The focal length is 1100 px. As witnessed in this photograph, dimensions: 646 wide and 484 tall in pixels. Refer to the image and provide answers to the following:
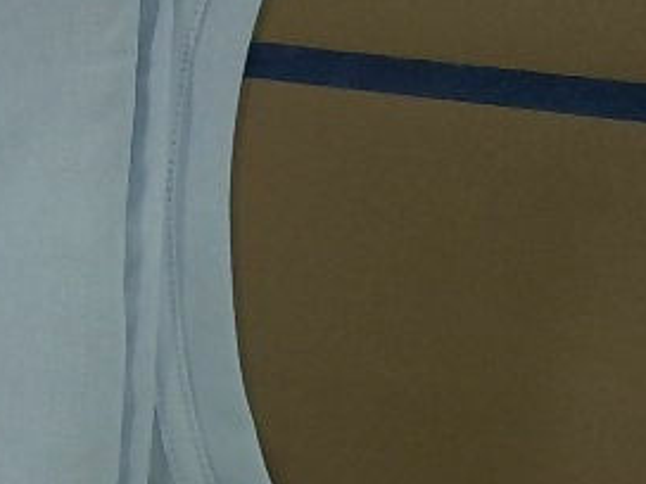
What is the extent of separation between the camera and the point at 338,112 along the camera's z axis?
0.288m

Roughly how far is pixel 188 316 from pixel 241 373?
2.1cm

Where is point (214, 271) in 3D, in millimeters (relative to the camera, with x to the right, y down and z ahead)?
(-29, 8, 293)

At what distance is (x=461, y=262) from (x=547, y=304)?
2.4 centimetres

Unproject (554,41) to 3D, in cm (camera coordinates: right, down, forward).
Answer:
(6.0, -5.2, 28.0)

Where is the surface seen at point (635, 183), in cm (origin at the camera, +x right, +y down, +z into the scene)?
(7.9, -1.5, 28.0)

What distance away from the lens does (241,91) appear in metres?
0.291

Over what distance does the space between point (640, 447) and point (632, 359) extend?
0.022 metres

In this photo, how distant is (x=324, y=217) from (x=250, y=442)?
0.206ft

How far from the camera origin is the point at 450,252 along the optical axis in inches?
11.27

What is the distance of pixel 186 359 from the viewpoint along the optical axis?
29.5 cm

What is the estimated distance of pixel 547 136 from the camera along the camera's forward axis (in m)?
0.282

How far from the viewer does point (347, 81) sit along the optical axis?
0.287 m

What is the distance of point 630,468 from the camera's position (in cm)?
28.3

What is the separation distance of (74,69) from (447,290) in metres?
0.115

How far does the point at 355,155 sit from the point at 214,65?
0.044 m

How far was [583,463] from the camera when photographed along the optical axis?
0.285 m

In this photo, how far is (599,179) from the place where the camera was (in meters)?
0.281
